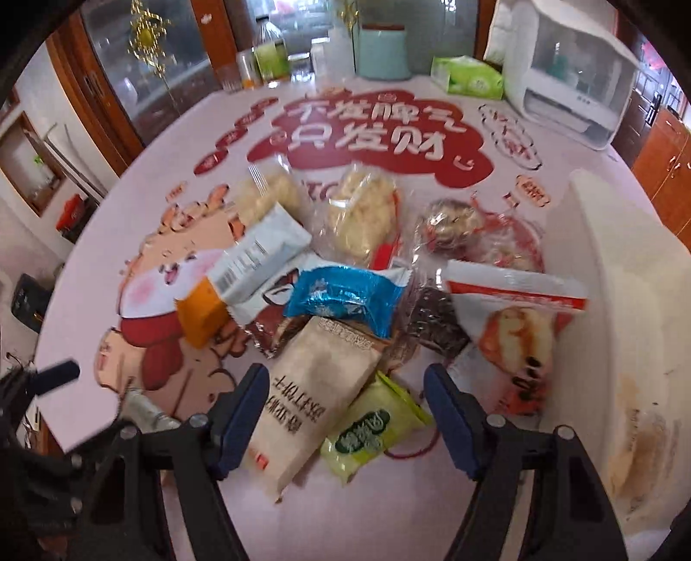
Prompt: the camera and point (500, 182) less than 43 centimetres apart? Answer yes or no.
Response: Yes.

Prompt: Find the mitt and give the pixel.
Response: I can't tell, because I don't see any mitt.

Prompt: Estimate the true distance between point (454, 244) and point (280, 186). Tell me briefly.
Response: 15.3 centimetres

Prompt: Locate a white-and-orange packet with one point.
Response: (251, 276)

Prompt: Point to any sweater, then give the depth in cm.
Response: I don't see the sweater anywhere in the frame.

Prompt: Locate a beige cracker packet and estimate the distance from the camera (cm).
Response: (320, 389), 14.7 centimetres

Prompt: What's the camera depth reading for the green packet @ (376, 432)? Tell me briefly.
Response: I'd say 14.0 centimetres.

